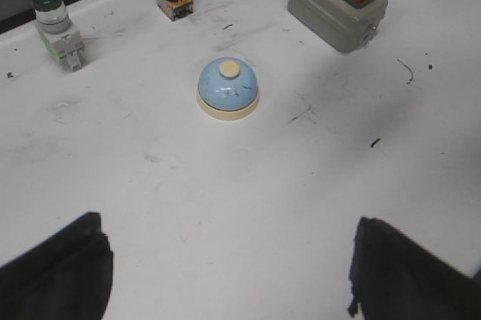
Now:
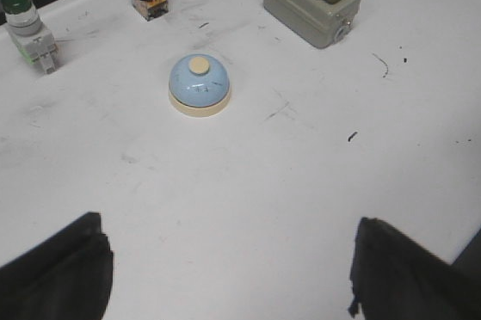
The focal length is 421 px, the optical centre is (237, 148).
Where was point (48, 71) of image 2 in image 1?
[74, 69]
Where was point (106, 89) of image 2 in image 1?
[130, 87]
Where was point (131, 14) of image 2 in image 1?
[156, 14]
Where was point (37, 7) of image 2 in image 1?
[66, 4]
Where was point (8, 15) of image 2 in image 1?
[38, 12]
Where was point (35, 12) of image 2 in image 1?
[64, 10]
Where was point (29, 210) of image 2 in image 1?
[53, 205]
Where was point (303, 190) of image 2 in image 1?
[324, 195]
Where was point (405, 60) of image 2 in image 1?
[431, 67]
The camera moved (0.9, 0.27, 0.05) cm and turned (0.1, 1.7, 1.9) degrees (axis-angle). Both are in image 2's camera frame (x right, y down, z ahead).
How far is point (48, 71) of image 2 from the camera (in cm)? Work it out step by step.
Match in image 1: (74, 69)
Lens distortion: small
Without the rotation = (74, 69) rotated by (-0.1, -1.7, -1.9) degrees = (57, 75)
Shift in x = 57 - 48 = 9 px, too small to triangulate
Depth ≈ 43.3 cm
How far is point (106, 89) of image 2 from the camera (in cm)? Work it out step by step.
Match in image 1: (130, 87)
Lens distortion: small
Without the rotation = (130, 87) rotated by (-0.1, -1.7, -1.9) degrees = (115, 91)
Shift in x = 115 - 106 = 9 px, too small to triangulate
Depth ≈ 43.1 cm
